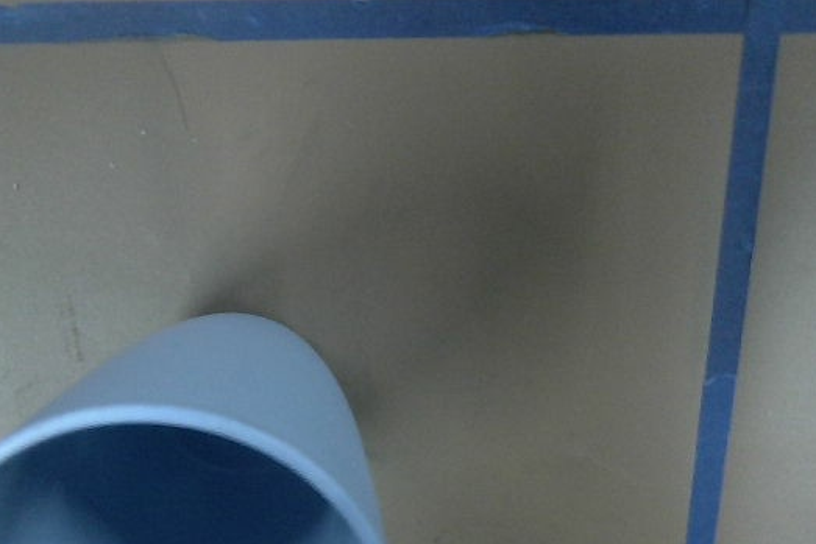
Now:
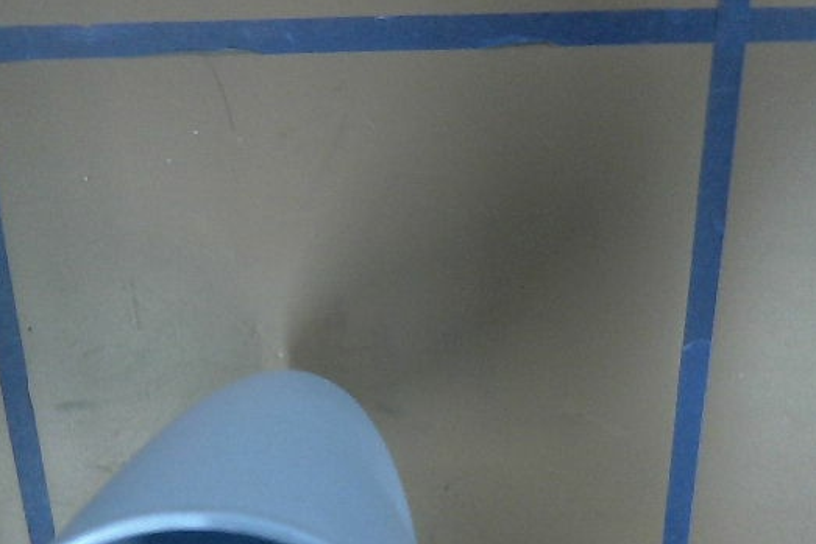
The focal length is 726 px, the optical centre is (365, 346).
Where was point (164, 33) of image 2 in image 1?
[105, 15]
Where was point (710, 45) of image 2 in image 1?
[740, 37]
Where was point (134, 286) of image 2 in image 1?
[73, 310]
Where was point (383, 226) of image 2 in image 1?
[362, 243]
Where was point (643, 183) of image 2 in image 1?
[662, 194]
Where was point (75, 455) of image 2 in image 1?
hidden
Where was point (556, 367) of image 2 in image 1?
[561, 404]
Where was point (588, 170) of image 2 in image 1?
[600, 180]
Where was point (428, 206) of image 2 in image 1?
[414, 220]
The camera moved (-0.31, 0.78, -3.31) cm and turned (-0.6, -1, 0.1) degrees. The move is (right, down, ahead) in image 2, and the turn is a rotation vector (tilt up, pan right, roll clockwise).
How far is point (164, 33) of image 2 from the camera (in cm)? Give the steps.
Same point in image 1: (105, 15)
Lens distortion: small
Corrected for the turn = (105, 15) rotated by (0.6, 1, -0.1) degrees = (117, 8)
Parallax in x = 117 − 164 = -47 px
Pixels from centre = 117 − 365 = -248 px
Depth = (focal length × move right − pixels from centre × move ahead) / parallax = (726 × (-0.31) − (-248) × (-3.31)) / (-47) = (-225.06 − 820.88) / (-47) = -1045.94 / (-47) = 22.3 cm
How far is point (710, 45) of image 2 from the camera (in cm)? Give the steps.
Same point in image 1: (740, 37)
Lens distortion: small
Corrected for the turn = (740, 37) rotated by (0.6, 1, -0.1) degrees = (757, 24)
Parallax in x = 757 − 710 = 47 px
Pixels from centre = 757 − 365 = 392 px
Depth = (focal length × move right − pixels from centre × move ahead) / parallax = (726 × (-0.31) − 392 × (-3.31)) / 47 = (-225.06 − (-1297.52)) / 47 = 1072.46 / 47 = 22.8 cm
